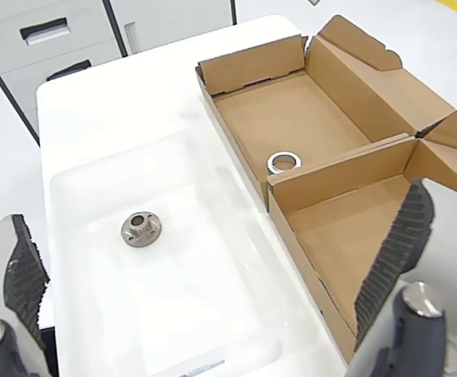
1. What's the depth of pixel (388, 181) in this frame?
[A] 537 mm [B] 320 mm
A
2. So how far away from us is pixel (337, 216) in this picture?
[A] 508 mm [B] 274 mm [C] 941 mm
A
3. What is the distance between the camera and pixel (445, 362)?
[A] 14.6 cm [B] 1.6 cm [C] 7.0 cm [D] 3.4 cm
C
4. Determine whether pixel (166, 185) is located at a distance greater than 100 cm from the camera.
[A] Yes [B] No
B
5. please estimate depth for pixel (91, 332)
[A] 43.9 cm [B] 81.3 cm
A
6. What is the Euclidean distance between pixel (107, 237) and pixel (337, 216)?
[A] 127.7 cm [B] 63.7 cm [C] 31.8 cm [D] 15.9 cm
C
